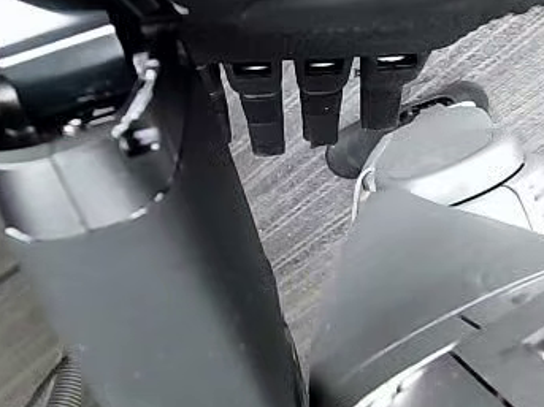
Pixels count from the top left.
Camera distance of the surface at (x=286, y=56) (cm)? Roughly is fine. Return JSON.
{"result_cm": 8}
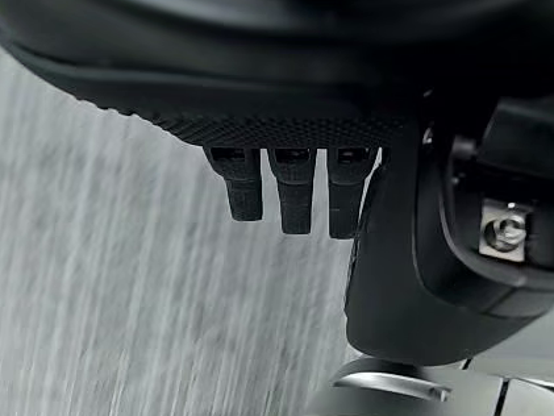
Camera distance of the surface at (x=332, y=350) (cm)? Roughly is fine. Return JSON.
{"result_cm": 61}
